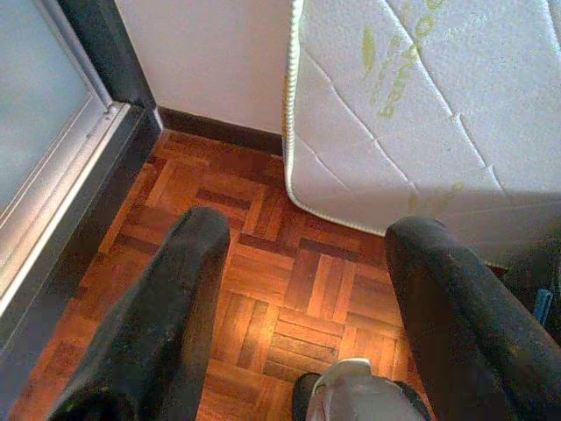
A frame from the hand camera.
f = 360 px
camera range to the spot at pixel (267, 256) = 71 cm
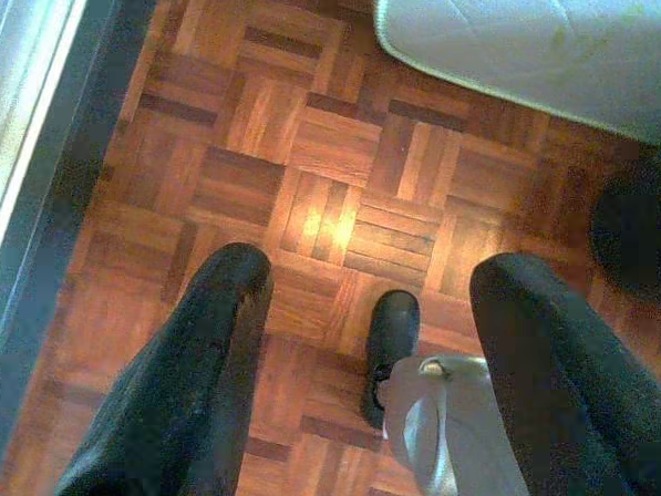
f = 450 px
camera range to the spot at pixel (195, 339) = 7 cm
